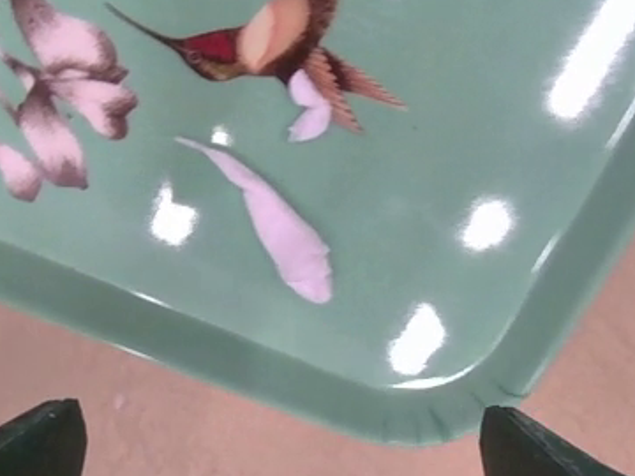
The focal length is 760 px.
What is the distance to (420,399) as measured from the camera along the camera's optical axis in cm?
25.1

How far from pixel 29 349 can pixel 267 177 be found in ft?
0.328

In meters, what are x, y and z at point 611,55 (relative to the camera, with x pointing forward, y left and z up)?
(0.218, -0.083, 0.051)

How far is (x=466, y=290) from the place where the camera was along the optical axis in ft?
0.793

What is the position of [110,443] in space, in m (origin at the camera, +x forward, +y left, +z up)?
(0.261, 0.073, -0.072)

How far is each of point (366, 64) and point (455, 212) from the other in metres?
0.052

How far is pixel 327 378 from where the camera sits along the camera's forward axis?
0.249 metres

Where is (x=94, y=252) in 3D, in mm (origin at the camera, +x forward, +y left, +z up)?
(236, 69, -5)

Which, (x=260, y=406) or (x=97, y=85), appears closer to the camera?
(x=97, y=85)

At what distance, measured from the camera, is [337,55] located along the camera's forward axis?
21.8 cm

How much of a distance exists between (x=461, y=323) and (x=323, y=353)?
4.6 cm

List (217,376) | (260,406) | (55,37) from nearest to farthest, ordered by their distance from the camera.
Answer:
(55,37)
(217,376)
(260,406)

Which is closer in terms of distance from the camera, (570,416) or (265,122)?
(265,122)

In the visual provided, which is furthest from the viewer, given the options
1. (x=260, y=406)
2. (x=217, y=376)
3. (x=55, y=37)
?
(x=260, y=406)

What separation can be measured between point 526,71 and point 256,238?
0.093 meters

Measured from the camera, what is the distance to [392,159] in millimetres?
227

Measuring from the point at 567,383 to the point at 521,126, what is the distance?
0.092 meters

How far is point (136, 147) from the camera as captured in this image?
0.225m

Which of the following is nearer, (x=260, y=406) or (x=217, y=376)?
(x=217, y=376)

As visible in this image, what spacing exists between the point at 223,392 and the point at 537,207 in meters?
0.119

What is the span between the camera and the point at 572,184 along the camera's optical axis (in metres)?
0.231

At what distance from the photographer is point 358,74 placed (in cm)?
21.9

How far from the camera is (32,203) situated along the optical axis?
23.1cm
